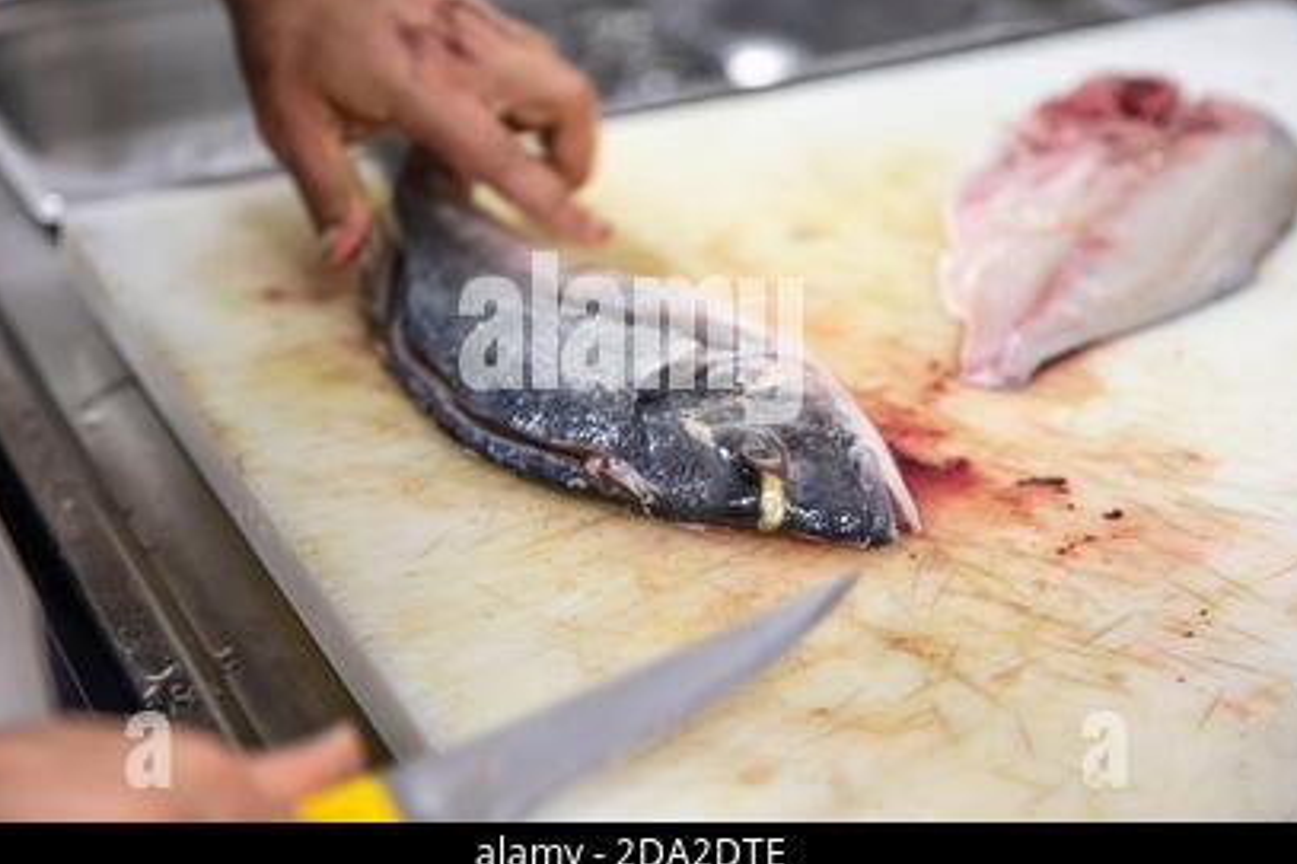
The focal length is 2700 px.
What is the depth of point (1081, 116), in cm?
114.0
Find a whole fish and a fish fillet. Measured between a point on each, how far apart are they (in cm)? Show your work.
Whole fish: at (632, 390), depth ≈ 93.9 cm
Fish fillet: at (1110, 221), depth ≈ 107.0 cm
Difference across the image ≈ 20.1 cm
Depth difference = 107.0 − 93.9 = 13.1 cm
Straight-line distance = √(difference across the image² + depth difference²) = √(20.1² + 13.1²) = 24.0 cm
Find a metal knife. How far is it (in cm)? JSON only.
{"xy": [575, 728], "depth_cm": 78.9}
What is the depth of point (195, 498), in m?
0.966
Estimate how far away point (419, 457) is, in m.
0.957
